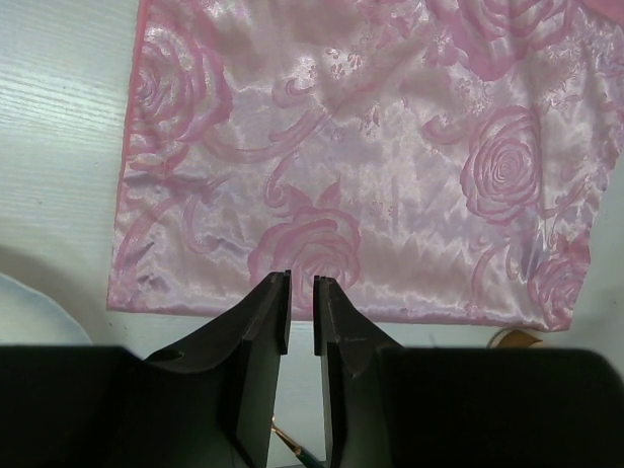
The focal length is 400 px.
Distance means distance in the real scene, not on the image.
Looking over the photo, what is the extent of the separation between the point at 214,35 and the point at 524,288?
17.06 inches

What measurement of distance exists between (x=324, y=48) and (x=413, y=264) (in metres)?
0.23

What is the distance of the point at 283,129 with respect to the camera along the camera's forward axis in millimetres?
329

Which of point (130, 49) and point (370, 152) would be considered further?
point (370, 152)

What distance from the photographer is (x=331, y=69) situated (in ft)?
1.08

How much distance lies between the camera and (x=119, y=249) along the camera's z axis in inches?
11.95

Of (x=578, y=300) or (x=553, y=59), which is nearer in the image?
(x=553, y=59)

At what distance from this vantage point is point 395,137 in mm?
366

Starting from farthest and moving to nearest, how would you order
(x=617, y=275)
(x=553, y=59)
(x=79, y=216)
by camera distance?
(x=617, y=275), (x=553, y=59), (x=79, y=216)

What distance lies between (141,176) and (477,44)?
0.32m

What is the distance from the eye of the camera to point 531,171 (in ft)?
1.38

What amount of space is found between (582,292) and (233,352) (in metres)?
0.60

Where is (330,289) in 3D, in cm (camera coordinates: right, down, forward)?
(0.6, 1.7, 12.5)

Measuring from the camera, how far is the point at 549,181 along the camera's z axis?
0.45m

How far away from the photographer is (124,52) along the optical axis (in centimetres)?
27.7

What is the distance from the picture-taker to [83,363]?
37 millimetres

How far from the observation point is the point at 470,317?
45.1 cm

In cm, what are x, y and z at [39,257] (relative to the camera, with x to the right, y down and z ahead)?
(-20.2, 1.8, 29.3)

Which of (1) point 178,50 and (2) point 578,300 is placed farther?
(2) point 578,300

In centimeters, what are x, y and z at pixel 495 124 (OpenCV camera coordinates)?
(18.5, -11.0, 39.7)

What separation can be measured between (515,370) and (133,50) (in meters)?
0.32

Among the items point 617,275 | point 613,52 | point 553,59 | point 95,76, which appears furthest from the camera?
point 617,275

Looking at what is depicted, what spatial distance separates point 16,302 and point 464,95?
403 mm
